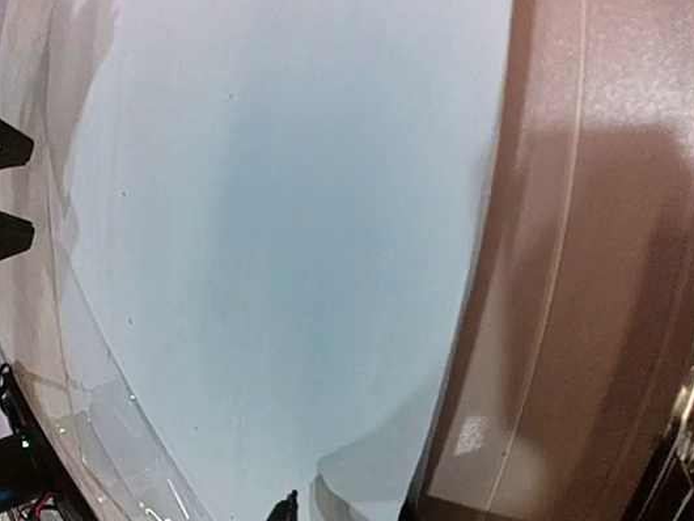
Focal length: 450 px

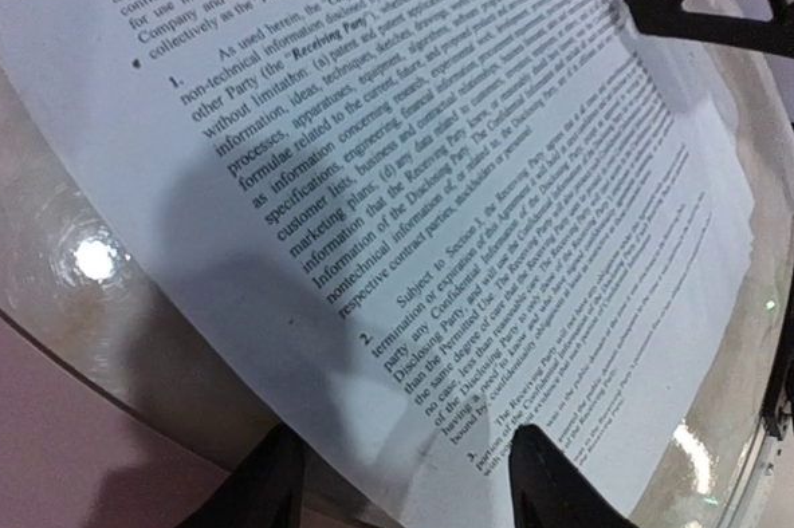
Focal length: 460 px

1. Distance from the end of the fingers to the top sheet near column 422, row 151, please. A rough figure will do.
7 centimeters
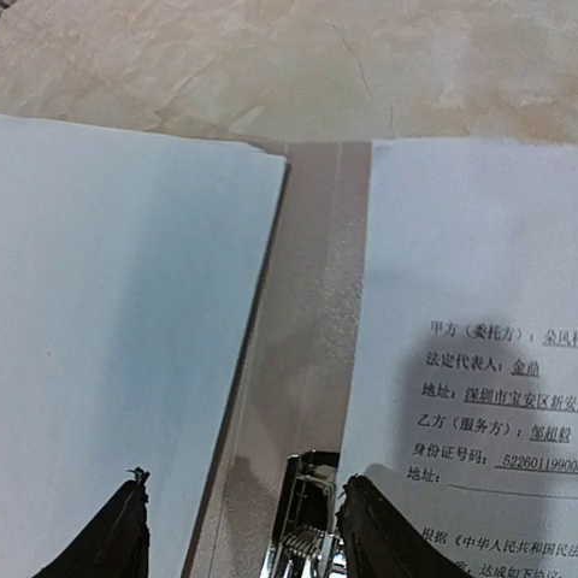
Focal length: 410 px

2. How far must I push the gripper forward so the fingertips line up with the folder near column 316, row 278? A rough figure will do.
6 centimeters
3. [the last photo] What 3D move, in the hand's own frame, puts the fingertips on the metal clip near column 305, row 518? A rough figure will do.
2 centimeters right / 3 centimeters down / 1 centimeter forward
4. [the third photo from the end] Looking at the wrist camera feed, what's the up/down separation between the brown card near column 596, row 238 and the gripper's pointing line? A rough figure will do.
7 centimeters up
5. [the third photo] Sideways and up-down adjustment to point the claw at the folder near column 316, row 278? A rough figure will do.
2 centimeters right / 3 centimeters up
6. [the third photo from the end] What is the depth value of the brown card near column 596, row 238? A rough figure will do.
6 centimeters
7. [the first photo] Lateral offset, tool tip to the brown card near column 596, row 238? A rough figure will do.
4 centimeters right
